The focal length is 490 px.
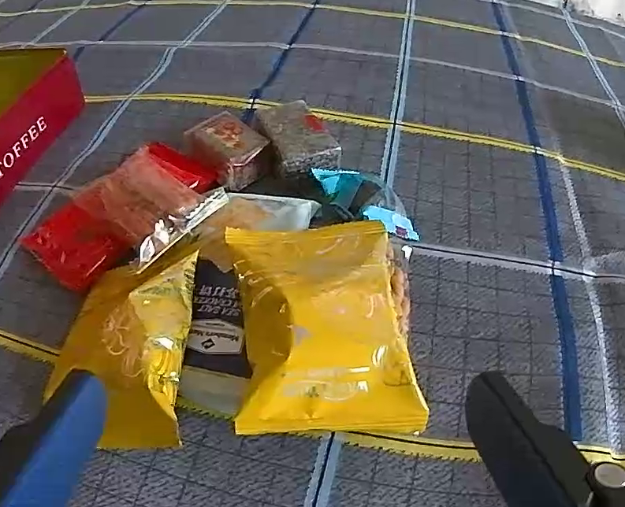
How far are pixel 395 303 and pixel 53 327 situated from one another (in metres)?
0.168

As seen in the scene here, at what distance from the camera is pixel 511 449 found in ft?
0.276

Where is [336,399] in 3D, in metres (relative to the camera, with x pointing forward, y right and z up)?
(0.174, 0.009, -0.054)

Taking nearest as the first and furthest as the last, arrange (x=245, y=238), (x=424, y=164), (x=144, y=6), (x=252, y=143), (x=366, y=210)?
(x=245, y=238) < (x=366, y=210) < (x=252, y=143) < (x=424, y=164) < (x=144, y=6)

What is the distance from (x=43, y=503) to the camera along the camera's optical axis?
70 millimetres

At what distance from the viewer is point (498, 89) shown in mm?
373

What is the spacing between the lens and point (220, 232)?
0.225m

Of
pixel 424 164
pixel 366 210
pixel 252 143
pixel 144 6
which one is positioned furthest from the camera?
pixel 144 6

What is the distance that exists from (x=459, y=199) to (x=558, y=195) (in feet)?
0.238

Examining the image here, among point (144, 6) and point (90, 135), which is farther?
point (144, 6)

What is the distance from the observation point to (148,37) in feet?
1.433

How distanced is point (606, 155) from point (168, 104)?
1.125 ft

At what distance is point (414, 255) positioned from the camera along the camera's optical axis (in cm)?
25.7

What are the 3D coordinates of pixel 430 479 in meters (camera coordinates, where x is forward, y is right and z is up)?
(0.179, 0.049, -0.092)

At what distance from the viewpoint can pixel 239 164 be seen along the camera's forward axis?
0.273 m

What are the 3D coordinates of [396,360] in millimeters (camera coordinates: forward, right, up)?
(181, 32, -41)

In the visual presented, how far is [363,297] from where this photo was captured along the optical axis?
0.191 metres

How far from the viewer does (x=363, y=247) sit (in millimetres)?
213

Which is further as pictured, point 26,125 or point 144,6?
point 144,6

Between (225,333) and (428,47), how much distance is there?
13.58 inches

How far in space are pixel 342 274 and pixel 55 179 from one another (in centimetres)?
21.7

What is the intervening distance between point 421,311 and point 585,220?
0.448ft

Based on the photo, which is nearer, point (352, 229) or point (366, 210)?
point (352, 229)
